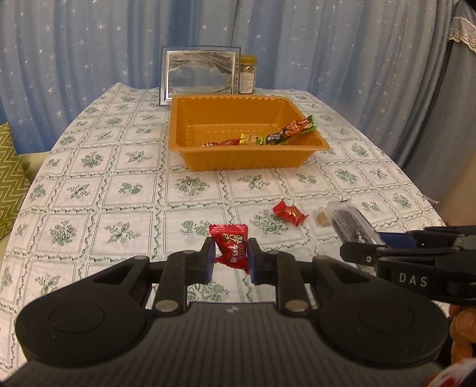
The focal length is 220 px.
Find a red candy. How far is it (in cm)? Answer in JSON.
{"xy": [288, 212], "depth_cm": 29.8}
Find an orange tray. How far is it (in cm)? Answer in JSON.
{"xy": [202, 118], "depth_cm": 47.9}
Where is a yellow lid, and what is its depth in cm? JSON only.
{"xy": [245, 59], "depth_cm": 57.7}
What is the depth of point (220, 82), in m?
0.556
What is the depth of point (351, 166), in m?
0.431
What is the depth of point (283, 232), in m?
0.294
